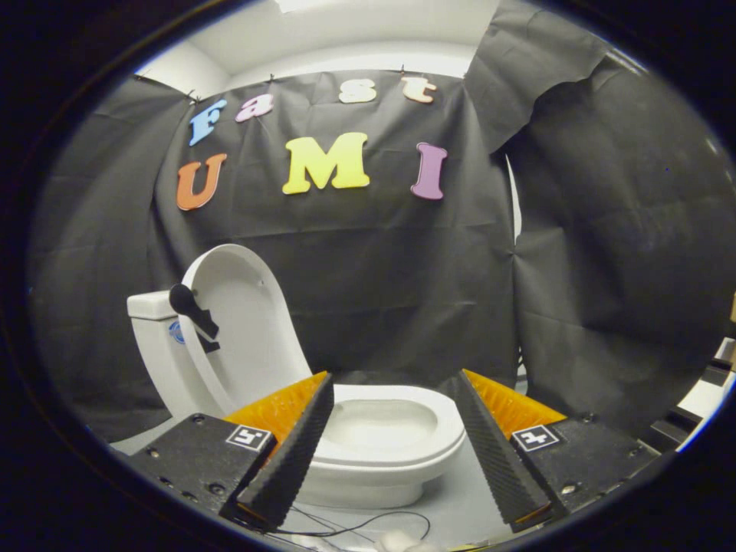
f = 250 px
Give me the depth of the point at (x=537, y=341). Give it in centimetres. 68.8 centimetres
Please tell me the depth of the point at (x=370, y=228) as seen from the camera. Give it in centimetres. 107.2 centimetres
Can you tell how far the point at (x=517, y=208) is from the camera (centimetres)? 86.9 centimetres
